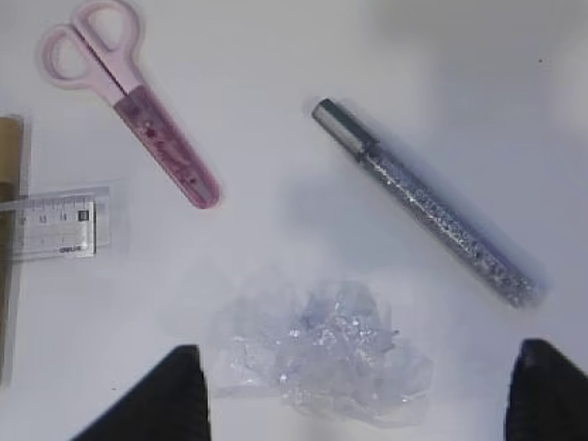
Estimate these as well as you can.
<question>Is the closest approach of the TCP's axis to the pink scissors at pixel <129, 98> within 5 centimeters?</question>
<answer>no</answer>
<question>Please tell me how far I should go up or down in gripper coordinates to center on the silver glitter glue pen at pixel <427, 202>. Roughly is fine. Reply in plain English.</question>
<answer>Go 5 centimeters down.</answer>
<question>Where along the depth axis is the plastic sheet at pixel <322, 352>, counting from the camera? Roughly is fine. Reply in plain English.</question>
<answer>Maybe 31 centimeters.</answer>
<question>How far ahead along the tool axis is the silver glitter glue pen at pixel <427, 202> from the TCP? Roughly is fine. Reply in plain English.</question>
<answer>18 centimeters along the approach axis.</answer>
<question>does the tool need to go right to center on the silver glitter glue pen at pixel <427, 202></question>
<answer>yes</answer>
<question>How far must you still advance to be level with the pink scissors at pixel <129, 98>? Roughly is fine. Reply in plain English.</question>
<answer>24 centimeters forward.</answer>
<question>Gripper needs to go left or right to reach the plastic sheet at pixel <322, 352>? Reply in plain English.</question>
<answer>I'm going with left.</answer>
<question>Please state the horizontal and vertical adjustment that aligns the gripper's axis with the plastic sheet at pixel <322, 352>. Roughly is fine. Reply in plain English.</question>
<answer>It's 1 centimeter left and 11 centimeters down in the gripper's frame.</answer>
